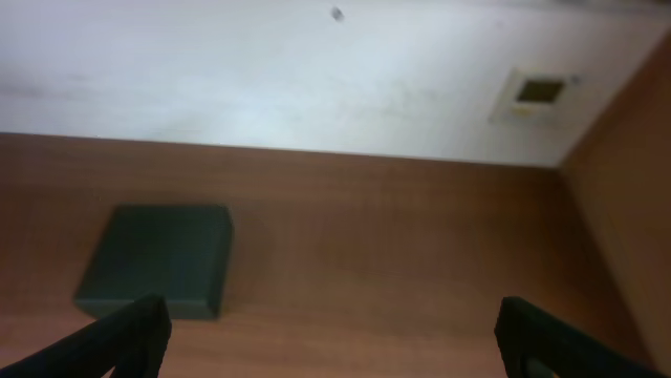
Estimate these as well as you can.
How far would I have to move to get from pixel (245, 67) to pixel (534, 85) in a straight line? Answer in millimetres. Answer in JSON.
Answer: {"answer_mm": 563}
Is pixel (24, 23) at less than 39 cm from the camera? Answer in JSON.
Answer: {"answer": false}
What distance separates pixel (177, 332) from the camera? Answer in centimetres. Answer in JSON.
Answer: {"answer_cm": 56}
